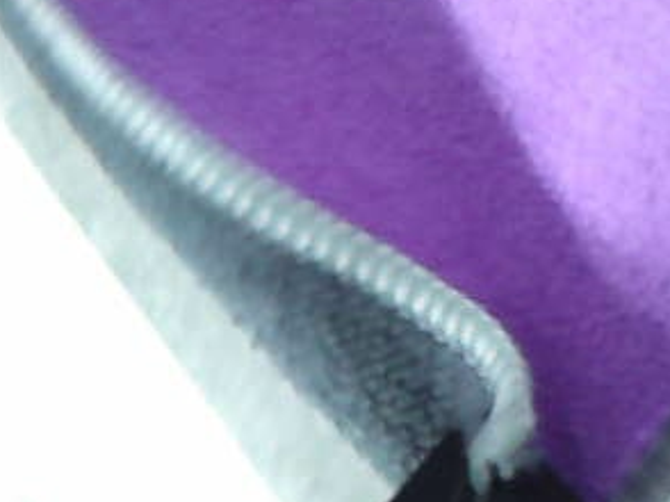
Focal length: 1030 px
Which one is deeper in the image, the spot at pixel (634, 55) or the spot at pixel (115, 322)? -> spot at pixel (115, 322)
Say the depth of the spot at pixel (251, 12). (in cm) -> 17.1
How much distance separates the camera from the spot at pixel (532, 306)? (in cm) -> 14.0
Is the spot at pixel (495, 411) located more distant from the camera compared to the spot at pixel (92, 53)? Write 1 for yes and 0 for no. -> 0
